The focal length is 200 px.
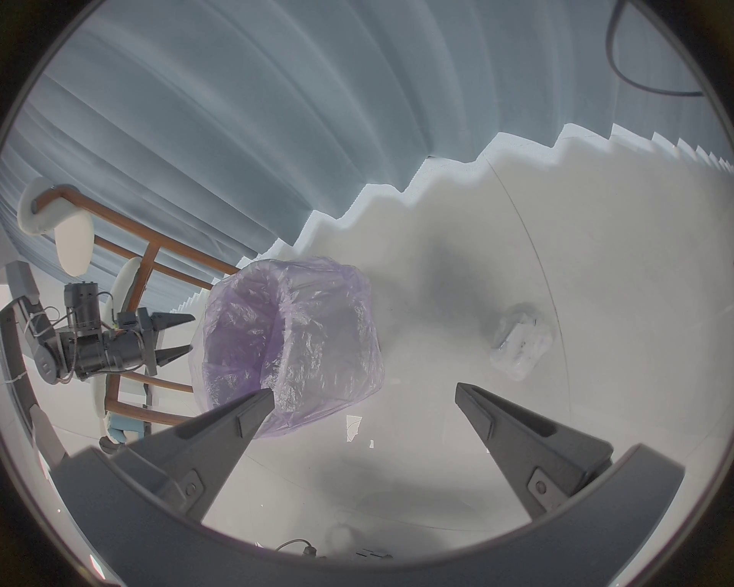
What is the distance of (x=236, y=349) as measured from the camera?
0.269 meters

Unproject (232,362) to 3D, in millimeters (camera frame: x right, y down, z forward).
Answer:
(-202, 102, 255)

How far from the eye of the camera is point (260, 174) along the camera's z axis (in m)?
0.465

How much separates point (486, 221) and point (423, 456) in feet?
1.497

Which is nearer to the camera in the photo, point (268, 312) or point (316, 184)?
point (268, 312)

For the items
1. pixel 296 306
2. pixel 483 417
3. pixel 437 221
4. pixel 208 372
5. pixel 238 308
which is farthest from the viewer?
pixel 437 221

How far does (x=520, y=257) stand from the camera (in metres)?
0.303

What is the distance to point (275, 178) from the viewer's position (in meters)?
0.504

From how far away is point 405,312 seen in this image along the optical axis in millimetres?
384

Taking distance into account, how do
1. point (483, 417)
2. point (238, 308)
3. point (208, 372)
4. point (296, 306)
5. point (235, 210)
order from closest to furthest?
1. point (483, 417)
2. point (296, 306)
3. point (208, 372)
4. point (238, 308)
5. point (235, 210)

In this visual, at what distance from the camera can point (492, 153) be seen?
40.0 cm

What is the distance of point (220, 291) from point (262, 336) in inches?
4.05

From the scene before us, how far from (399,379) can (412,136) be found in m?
0.537

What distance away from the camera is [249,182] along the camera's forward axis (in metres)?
0.452

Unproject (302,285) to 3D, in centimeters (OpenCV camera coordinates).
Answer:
(-6.2, -0.8, 18.9)

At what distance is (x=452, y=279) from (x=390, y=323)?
0.147 m

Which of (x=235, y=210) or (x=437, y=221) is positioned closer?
(x=437, y=221)

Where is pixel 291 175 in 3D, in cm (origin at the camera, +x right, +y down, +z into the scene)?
(-19.3, -30.7, 44.8)

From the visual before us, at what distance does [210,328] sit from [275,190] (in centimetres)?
44.8

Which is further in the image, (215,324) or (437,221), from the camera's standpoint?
(437,221)

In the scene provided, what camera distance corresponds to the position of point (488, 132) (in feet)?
1.148

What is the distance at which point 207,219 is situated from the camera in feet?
1.676

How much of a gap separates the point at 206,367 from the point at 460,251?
488 mm
